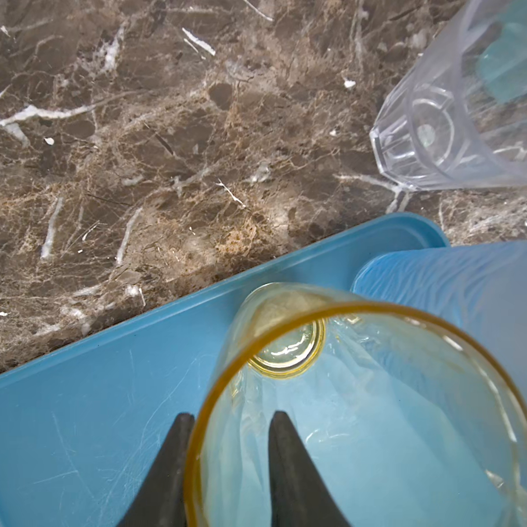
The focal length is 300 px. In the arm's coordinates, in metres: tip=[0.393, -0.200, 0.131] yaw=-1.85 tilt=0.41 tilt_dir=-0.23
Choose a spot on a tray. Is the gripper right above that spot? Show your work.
Tray: pixel (48, 438)
Spot straight below the gripper: (231, 332)
Error right in the image ≈ -0.135 m
Error up in the image ≈ -0.076 m
Image right, in the arm's axes = (cos(yaw), sin(yaw)) = (cos(-1.85), sin(-1.85)) = (-0.276, -0.961)
Image up, in the arm's axes = (-sin(yaw), cos(yaw)) = (0.961, -0.276)
Move = error right × image right + error up × image up = -0.135 × (-0.276, -0.961) + (-0.076) × (0.961, -0.276) = (-0.036, 0.151) m
Goal = tip + move = (0.393, -0.200) + (-0.036, 0.151) = (0.357, -0.049) m
Distance to move = √((-0.036)² + 0.151²) = 0.155 m
Lined up (within 0.02 m)? 0.155 ≥ 0.02, so no
